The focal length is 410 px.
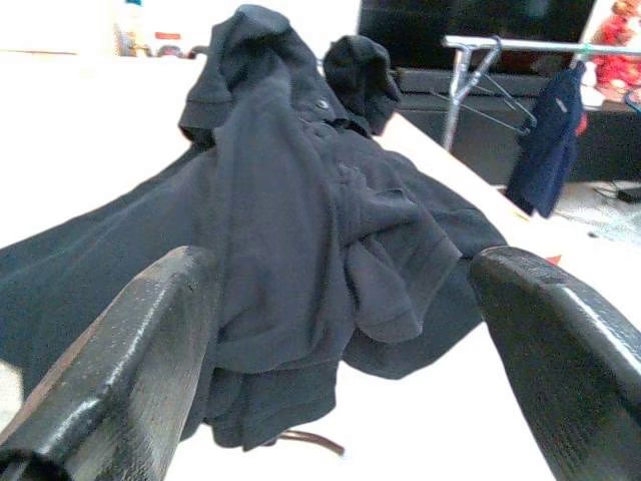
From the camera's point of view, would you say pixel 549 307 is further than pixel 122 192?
No

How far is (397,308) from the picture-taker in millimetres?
258

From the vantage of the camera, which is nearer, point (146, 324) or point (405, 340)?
point (146, 324)

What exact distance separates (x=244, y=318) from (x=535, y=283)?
0.180 meters

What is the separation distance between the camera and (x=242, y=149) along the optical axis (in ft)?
0.884

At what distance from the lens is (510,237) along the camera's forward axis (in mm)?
376

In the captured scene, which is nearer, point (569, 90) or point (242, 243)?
point (242, 243)

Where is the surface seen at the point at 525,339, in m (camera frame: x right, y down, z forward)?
(0.039, 0.020, 0.078)

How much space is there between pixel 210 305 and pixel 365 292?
0.560 feet

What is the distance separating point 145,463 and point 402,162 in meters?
0.332

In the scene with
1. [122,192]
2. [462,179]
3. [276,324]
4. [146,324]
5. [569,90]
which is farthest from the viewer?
[569,90]

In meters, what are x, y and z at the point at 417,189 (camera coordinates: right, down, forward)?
(0.076, -0.039, 0.337)

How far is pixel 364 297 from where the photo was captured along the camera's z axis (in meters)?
0.254

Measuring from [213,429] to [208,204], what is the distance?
14.8 centimetres

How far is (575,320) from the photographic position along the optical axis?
6.6 cm

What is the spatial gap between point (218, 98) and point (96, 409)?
313mm

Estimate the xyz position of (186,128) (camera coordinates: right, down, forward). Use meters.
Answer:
(-0.121, -0.094, 0.351)

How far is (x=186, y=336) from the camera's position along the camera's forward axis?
7.6 centimetres

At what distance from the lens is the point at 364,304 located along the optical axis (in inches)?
9.96

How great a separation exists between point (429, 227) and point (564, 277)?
20.9cm

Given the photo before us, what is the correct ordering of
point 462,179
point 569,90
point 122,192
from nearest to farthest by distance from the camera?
point 122,192
point 462,179
point 569,90

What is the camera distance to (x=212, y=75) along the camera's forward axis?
12.81 inches

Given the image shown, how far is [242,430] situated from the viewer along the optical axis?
266mm
